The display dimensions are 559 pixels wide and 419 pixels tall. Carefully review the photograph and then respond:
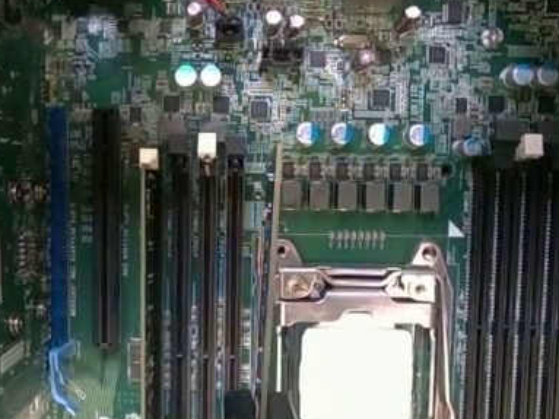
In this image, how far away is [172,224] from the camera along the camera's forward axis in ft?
0.704

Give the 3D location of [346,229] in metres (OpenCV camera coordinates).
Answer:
(0.025, 0.008, 0.225)

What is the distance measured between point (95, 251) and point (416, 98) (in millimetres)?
135

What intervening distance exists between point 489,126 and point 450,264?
0.180 feet

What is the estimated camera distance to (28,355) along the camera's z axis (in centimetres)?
18.2

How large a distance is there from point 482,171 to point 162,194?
119 millimetres

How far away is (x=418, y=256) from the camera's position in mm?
227

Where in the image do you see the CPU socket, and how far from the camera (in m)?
(353, 365), 0.220 m

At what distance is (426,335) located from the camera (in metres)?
0.226

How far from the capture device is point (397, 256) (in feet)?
0.745

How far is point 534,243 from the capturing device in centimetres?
22.8

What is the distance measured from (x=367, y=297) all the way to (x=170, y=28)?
0.413ft

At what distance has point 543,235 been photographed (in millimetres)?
229

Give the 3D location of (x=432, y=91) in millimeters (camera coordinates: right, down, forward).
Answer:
(57, -45, 227)

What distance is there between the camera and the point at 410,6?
0.226 metres

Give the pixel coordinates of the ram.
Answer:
(266,300)
